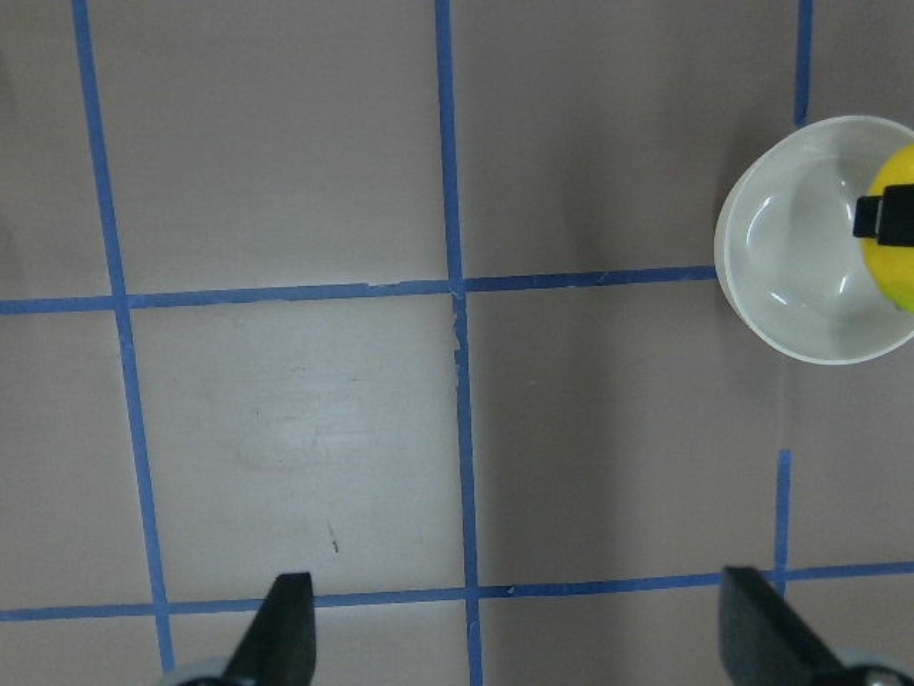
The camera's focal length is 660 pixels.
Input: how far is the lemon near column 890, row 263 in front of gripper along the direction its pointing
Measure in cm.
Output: It's 19.4 cm.
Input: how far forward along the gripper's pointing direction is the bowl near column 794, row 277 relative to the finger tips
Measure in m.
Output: Around 0.320 m forward.
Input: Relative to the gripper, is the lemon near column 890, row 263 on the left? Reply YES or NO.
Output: NO
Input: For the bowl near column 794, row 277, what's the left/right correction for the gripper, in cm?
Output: Something like 22.2 cm right.
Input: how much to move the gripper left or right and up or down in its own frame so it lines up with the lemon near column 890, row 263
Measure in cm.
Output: Go 20.9 cm right and 7.9 cm up.
